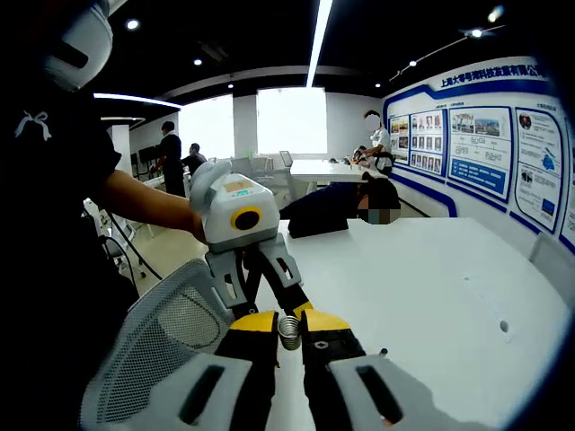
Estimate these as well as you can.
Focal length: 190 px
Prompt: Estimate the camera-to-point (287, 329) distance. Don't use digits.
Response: one hundred seven millimetres

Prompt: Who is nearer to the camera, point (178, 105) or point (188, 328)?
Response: point (188, 328)

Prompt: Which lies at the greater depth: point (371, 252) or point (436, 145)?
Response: point (436, 145)

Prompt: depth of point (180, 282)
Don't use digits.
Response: two hundred forty-nine millimetres

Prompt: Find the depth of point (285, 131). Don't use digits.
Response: four thousand two hundred forty-five millimetres

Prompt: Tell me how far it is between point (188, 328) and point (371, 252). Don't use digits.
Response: five hundred twenty-seven millimetres

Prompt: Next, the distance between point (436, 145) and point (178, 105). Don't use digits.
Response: six thousand one hundred nineteen millimetres

